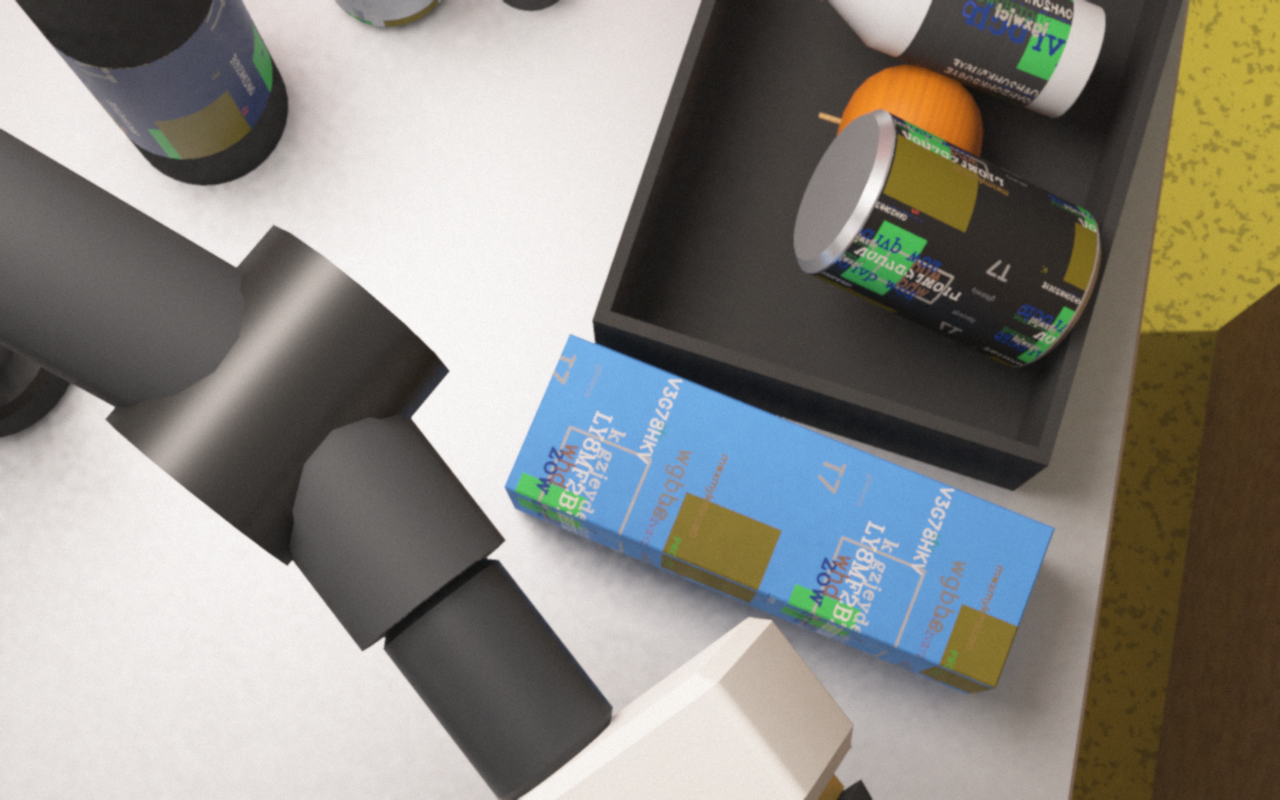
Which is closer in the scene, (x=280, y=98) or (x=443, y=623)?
(x=443, y=623)

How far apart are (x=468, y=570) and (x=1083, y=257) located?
1.197 feet

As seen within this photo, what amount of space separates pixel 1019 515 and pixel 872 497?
0.061 metres

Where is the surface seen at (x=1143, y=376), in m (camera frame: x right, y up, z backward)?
(0.491, 0.023, -1.812)

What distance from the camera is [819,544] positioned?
2.528 feet

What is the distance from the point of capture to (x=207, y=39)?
74.2 centimetres

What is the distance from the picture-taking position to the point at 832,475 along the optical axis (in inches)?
30.55

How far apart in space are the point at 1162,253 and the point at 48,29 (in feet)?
4.451

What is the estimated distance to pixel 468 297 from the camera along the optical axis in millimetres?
863

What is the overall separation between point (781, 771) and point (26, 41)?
60.0cm

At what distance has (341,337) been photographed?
489mm

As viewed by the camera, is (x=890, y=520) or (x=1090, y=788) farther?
(x=1090, y=788)

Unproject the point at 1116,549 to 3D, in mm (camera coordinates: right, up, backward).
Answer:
(457, -143, -1780)

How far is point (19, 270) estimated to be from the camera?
47.1cm

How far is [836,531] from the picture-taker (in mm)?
771

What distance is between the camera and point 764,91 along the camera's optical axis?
34.60 inches

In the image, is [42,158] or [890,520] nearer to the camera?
[42,158]
